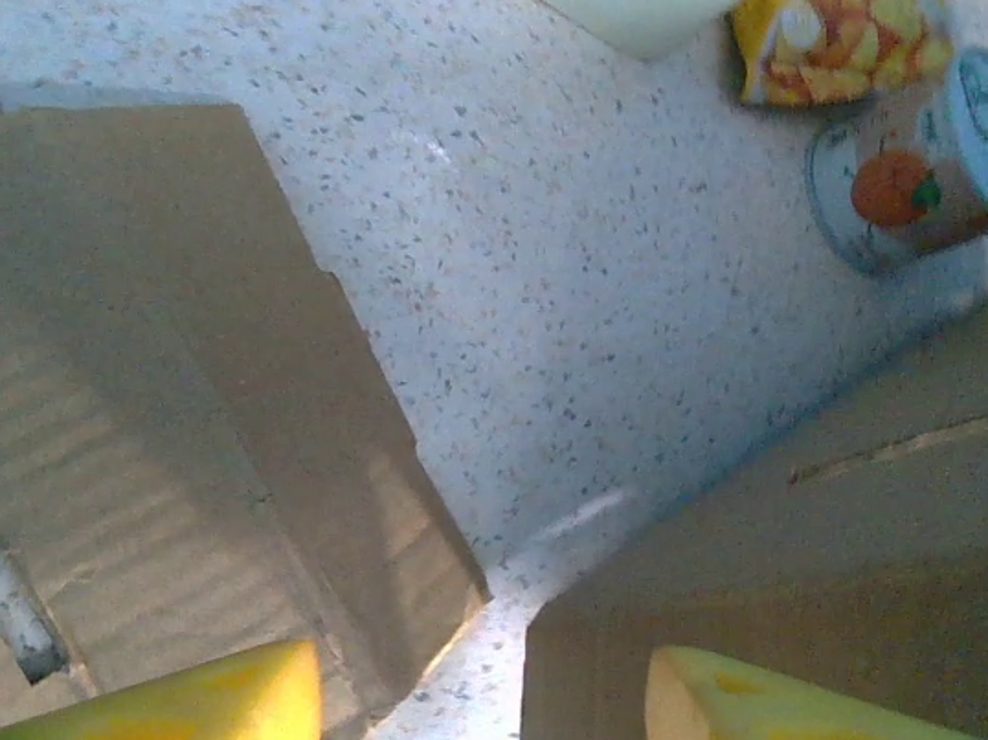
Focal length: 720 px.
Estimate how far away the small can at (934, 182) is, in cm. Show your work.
True size ~ 6.6 cm
Edges: (892, 97), (964, 241)
Size in the image = sqrt((964 - 892)**2 + (241 - 97)**2) = 161 px
Distance = focal length * true size / size in the image = 720 * 6.6 / 161 = 29.5 cm
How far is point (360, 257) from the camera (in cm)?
20.7
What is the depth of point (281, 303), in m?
0.18
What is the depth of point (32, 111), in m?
0.15
